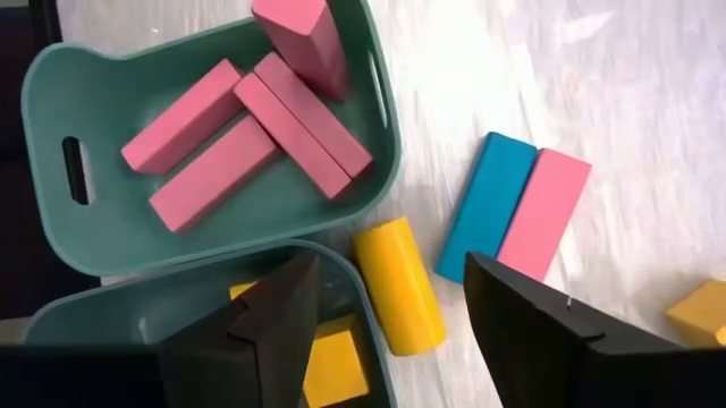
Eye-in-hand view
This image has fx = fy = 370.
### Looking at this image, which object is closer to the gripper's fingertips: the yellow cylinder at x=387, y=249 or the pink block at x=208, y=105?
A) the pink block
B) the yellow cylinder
B

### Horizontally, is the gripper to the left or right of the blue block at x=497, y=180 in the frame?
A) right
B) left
B

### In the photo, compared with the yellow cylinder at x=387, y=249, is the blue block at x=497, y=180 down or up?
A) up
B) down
A

